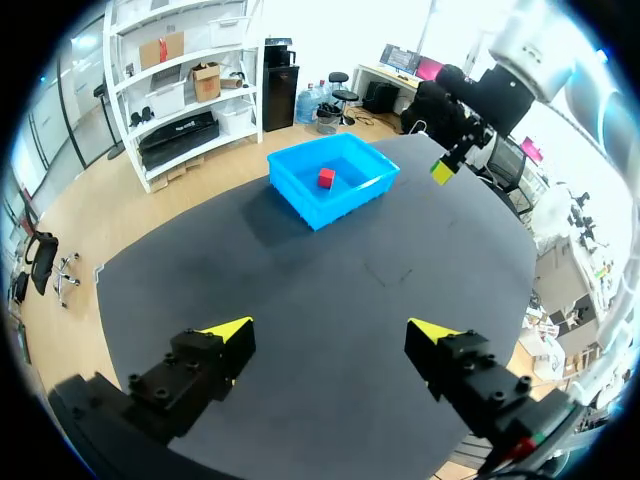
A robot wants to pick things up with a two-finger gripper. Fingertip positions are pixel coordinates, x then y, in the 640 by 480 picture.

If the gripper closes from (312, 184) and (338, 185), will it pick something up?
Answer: Yes

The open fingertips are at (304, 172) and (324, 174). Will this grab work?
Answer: No

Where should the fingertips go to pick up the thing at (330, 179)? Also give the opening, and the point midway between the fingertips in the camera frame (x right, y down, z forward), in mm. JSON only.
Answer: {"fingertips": [[313, 180], [336, 184]], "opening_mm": 50, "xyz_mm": [-10, -133, 437]}

